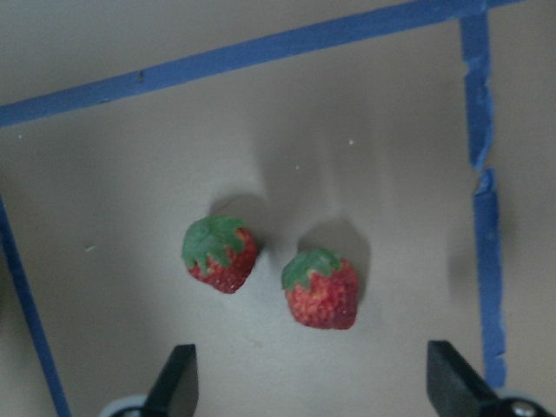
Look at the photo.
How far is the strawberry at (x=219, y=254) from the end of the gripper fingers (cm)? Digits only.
5
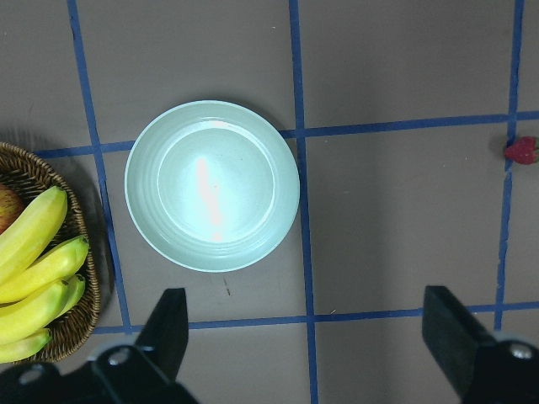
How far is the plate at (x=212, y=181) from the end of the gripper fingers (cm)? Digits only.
31
